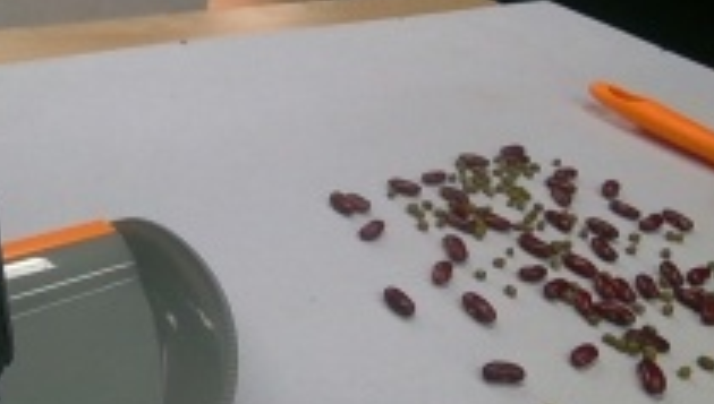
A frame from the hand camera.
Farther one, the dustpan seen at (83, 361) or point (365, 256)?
That's point (365, 256).
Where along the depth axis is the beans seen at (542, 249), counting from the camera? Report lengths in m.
0.336 meters or so.
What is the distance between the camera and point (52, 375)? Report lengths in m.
0.221 meters.
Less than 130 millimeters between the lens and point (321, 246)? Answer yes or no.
no
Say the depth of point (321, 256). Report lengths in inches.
About 12.1 inches from the camera.
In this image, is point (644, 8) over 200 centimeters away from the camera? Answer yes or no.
no
